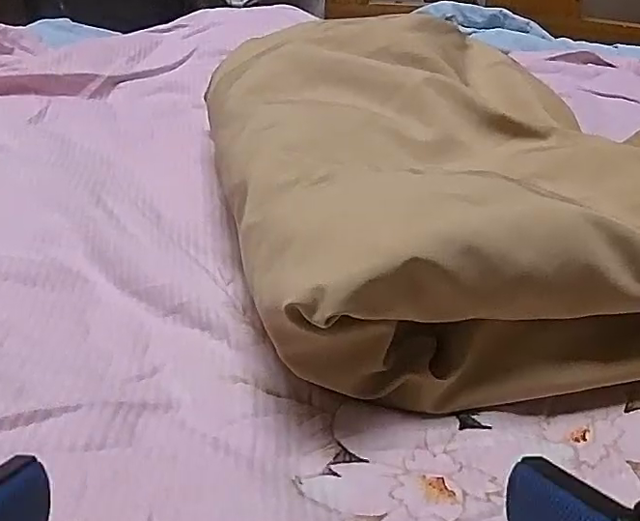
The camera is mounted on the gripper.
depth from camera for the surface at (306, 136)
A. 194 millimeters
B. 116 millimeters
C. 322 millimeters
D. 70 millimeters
C.
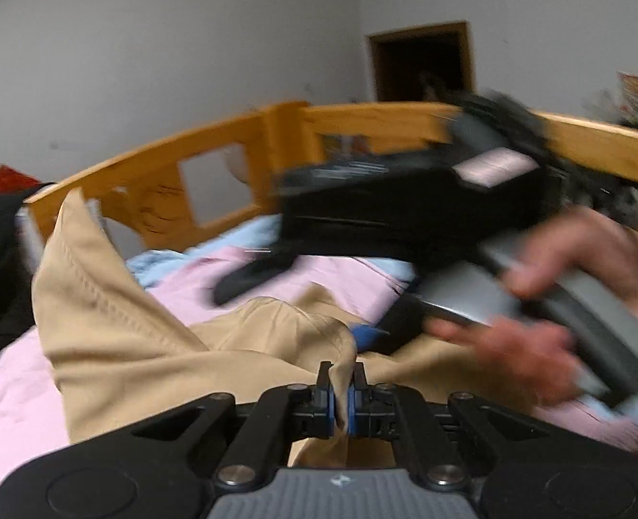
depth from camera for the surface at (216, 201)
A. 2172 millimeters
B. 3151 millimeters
A.
